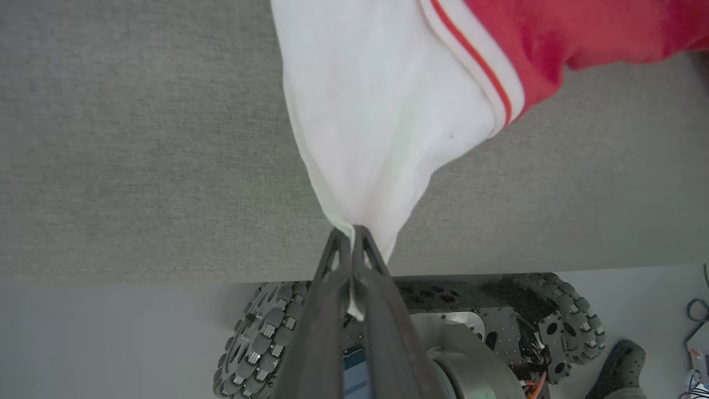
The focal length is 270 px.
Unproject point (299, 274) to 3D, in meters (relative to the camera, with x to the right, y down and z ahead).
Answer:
(-0.033, 0.052, 0.170)

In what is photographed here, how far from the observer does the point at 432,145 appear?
12.6cm

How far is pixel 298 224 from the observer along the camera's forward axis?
15.3 cm

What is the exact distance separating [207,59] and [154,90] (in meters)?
0.03

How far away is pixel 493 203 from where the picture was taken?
0.589ft

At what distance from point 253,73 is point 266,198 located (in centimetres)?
6.1

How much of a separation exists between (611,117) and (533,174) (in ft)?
0.20

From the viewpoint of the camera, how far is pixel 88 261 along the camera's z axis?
0.486ft

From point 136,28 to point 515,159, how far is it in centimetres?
21.1

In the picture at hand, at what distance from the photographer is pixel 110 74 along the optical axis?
0.12 metres

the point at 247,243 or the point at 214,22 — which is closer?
the point at 214,22

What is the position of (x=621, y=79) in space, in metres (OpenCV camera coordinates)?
(0.168, -0.070, 0.161)

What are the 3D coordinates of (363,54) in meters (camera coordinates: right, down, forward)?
(0.004, -0.058, 0.114)

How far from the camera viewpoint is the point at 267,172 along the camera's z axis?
0.456 ft

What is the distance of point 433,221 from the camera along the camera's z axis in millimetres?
177

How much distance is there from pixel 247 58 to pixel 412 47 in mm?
72

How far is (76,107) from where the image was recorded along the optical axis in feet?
0.39

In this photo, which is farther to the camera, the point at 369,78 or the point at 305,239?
the point at 305,239

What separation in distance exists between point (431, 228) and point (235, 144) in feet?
0.42

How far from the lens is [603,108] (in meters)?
0.17

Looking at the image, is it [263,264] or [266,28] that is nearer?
[266,28]
